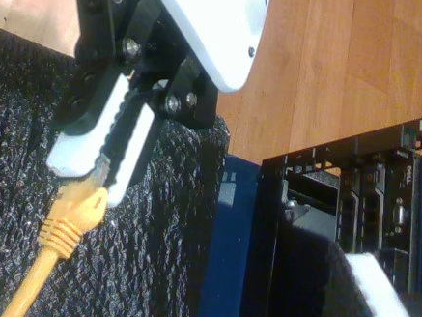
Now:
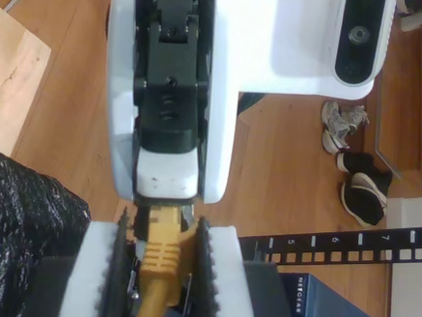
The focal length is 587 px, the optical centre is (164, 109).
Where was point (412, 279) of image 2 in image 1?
out of view
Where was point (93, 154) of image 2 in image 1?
[256, 92]
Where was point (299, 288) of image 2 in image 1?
out of view
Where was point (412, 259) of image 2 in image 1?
out of view
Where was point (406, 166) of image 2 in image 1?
out of view
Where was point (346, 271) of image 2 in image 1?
out of view
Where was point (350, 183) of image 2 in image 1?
out of view
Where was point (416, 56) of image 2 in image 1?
out of view
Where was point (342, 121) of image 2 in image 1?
out of view
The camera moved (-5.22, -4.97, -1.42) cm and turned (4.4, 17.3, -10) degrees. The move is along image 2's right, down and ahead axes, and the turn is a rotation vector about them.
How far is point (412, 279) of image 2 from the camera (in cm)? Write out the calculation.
Same point in image 1: out of view, so can't triangulate
Estimated depth ≈ 321.6 cm
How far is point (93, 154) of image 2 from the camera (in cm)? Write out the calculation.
Same point in image 1: (256, 92)
Lens distortion: small
Corrected for the turn = (256, 92) rotated by (-4.4, -17.3, 10) degrees = (76, 138)
Disparity in x = 76 − 93 = -17 px
Pixels from centre = 76 − 164 = -88 px
Depth = (focal length × move right − pixels from centre × move ahead) ÷ disparity = (587 × (-5.22) − (-88) × (-1.42)) ÷ (-17) = (-3064.14 − 124.96) ÷ (-17) = -3189.1 ÷ (-17) = 187.6 cm
